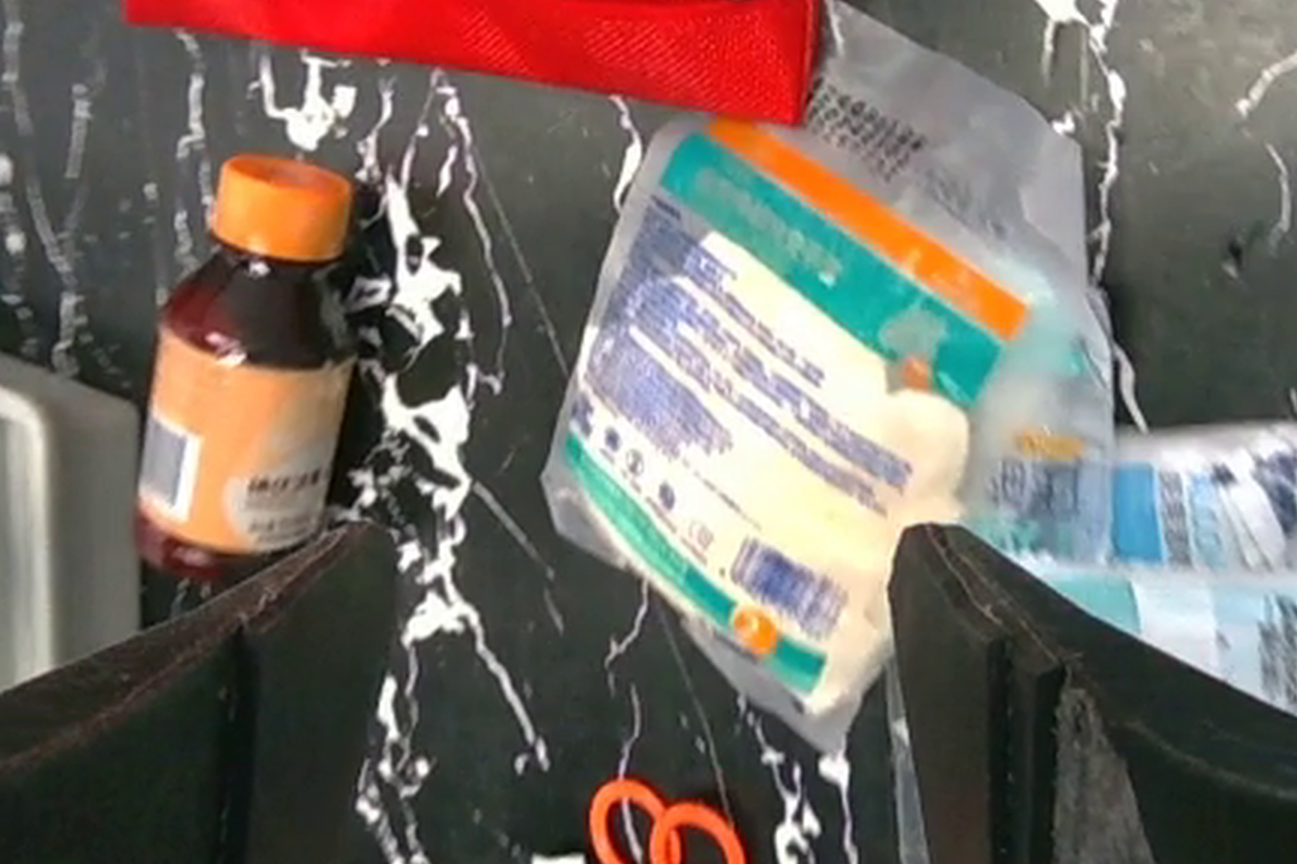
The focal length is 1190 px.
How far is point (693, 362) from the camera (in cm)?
23.0
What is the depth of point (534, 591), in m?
0.284
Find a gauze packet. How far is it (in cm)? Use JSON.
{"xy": [780, 401], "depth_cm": 21.6}
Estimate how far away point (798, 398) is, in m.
0.214
